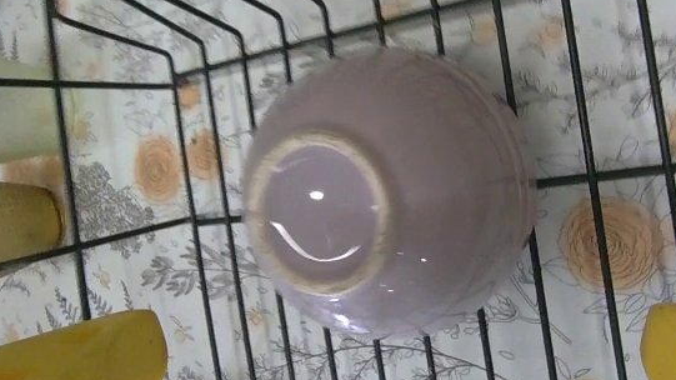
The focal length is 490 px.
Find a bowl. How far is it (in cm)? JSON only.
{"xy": [389, 181], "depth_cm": 14.1}
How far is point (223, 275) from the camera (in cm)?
28.7
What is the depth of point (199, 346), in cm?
29.6
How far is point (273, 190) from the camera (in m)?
0.155
